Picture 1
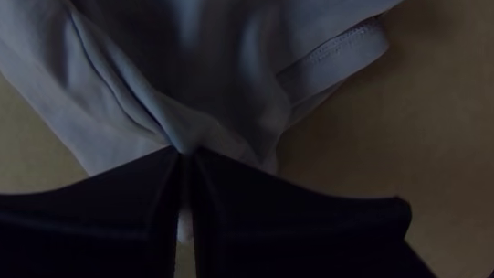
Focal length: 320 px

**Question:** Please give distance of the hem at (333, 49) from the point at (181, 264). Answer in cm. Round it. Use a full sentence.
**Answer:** distance from the hem at (333, 49) to the point at (181, 264) is roughly 16 cm

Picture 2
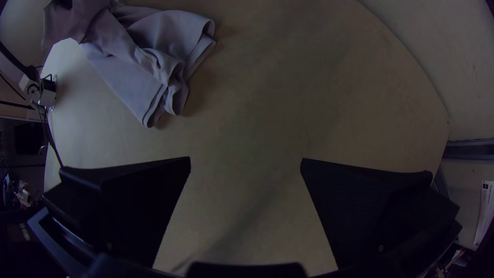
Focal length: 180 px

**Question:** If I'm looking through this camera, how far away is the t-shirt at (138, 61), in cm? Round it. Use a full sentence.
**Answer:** The camera sees the t-shirt at (138, 61) at a depth of 21 cm.

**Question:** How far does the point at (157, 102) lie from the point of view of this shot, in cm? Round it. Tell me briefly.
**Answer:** The point at (157, 102) is at a depth of 23 cm.

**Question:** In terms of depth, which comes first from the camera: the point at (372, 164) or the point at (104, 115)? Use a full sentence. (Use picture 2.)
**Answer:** Checking the point at (372, 164) against the point at (104, 115), the one with less depth is the point at (372, 164).

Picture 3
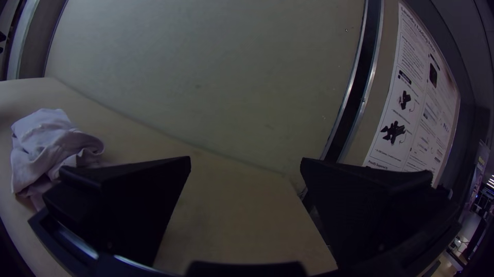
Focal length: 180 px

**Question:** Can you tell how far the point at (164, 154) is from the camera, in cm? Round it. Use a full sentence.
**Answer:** Measured from the camera, the point at (164, 154) is 41 cm away.

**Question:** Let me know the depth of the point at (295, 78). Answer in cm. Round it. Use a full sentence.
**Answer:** The camera sees the point at (295, 78) at a depth of 55 cm.

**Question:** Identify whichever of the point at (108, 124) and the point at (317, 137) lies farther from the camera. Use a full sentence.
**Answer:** Of the two, the point at (108, 124) and the point at (317, 137), the farther is the point at (317, 137).

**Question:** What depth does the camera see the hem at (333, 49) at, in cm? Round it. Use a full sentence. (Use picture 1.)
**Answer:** From where the picture was taken, the hem at (333, 49) is about 14 cm away.

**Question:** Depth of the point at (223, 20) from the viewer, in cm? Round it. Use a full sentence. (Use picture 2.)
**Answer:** The camera is separated from the point at (223, 20) by 26 cm.

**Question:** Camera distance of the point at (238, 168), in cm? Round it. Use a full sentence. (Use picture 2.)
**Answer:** The distance from the camera to the point at (238, 168) is 24 cm.

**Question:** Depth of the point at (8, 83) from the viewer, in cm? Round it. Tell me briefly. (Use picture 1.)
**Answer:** The depth of the point at (8, 83) is 16 cm.

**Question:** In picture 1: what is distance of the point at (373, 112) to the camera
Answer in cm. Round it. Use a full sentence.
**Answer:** From the lens, the point at (373, 112) is about 16 cm away.

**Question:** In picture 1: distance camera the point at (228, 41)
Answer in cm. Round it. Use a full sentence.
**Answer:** Along the camera's viewing axis, the point at (228, 41) is 14 cm out.

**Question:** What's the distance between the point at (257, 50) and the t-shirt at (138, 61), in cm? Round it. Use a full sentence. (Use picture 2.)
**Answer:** Between the point at (257, 50) and the t-shirt at (138, 61), the distance is 18 cm.

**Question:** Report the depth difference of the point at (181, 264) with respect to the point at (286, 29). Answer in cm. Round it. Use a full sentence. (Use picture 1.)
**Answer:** From the camera, the point at (181, 264) is more distant than the point at (286, 29) by 7 cm.

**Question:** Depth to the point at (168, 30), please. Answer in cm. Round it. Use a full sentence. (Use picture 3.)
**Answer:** The point at (168, 30) appears at a camera distance of 50 cm.

